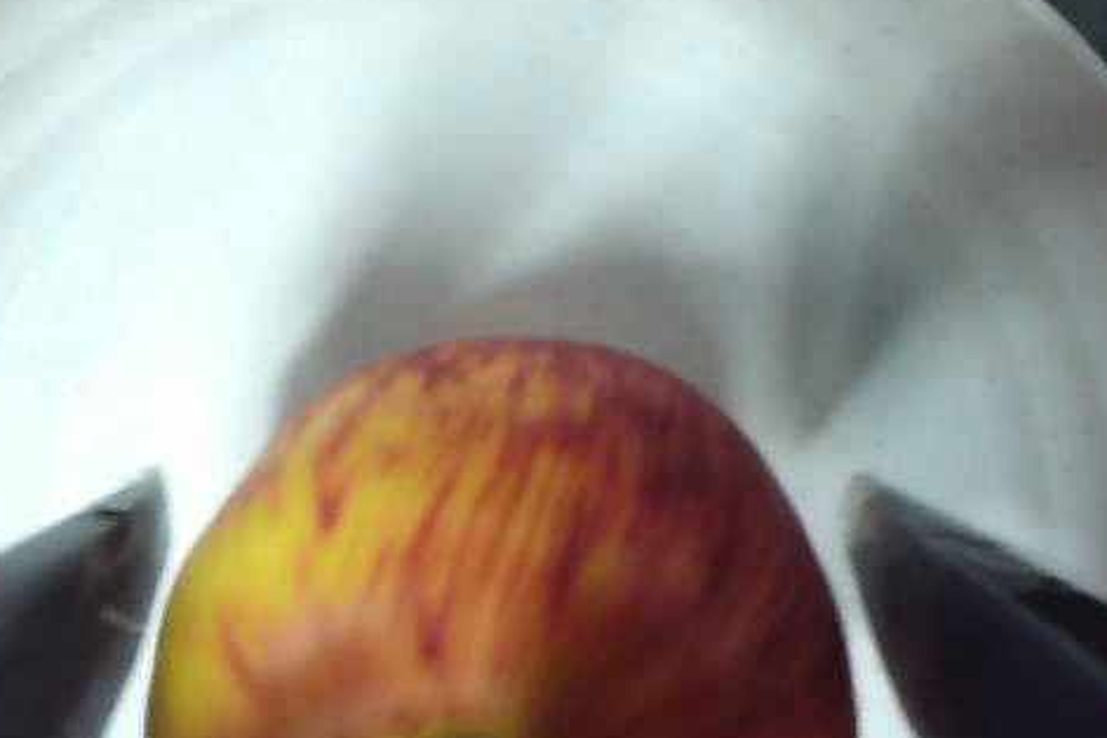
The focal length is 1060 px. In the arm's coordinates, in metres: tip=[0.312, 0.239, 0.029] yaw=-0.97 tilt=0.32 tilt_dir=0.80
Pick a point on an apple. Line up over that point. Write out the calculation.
Apple: at (506, 607)
Where the gripper would land: (511, 504)
Gap right in the image ≈ 0.003 m
Gap up in the image ≈ 0.006 m (measured in the arm's xy plane; from this camera angle, the point appears below the landing spot)
Image right, in the arm's axes = (cos(yaw), sin(yaw)) = (cos(-0.97), sin(-0.97)) = (0.565, -0.825)
Image up, in the arm's axes = (-sin(yaw), cos(yaw)) = (0.825, 0.565)
Move = gap right × image right + gap up × image up = 0.003 × (0.565, -0.825) + 0.006 × (0.825, 0.565) = (0.007, 0.001) m
Goal = tip + move = (0.312, 0.239) + (0.007, 0.001) = (0.319, 0.240) m
Distance to move = √(0.007² + 0.001²) = 0.007 m
Lined up to begin with (within 0.02 m)? 0.007 < 0.02, so yes
